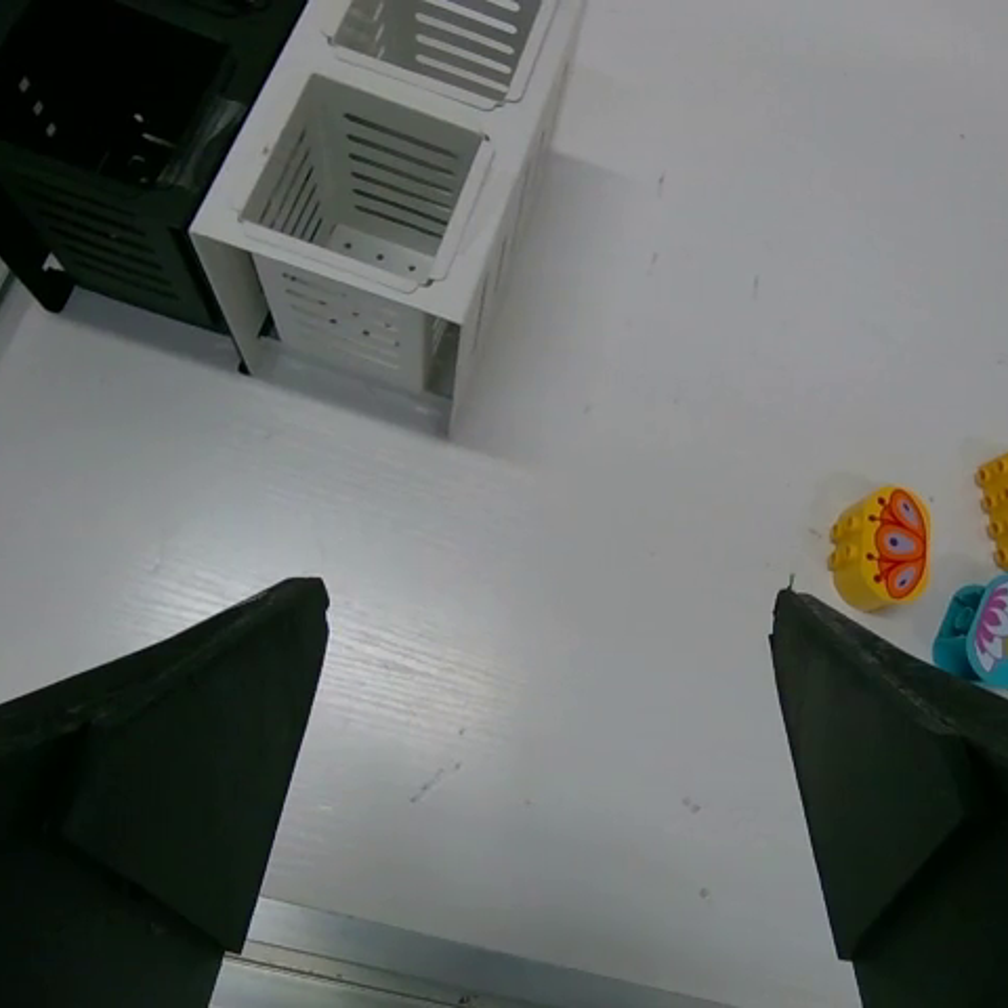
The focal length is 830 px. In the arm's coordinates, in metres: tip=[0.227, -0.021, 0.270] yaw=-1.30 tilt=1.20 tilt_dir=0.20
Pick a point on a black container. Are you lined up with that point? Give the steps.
Black container: pixel (76, 124)
Going straight down, the gripper lands at: (460, 710)
Offset right in the picture ≈ -0.189 m
Offset up in the picture ≈ 0.246 m
Picture right, in the arm's axes = (cos(yaw), sin(yaw)) = (cos(-1.30), sin(-1.30)) = (0.267, -0.964)
Picture up, in the arm's axes = (-sin(yaw), cos(yaw)) = (0.964, 0.267)
Move = offset right × picture right + offset up × picture up = -0.189 × (0.267, -0.964) + 0.246 × (0.964, 0.267) = (0.187, 0.248) m
Target = tip + move = (0.227, -0.021) + (0.187, 0.248) = (0.414, 0.227) m
Length of the move = √(0.187² + 0.248²) = 0.311 m
Lined up (within 0.02 m)? 0.311 ≥ 0.02, so no
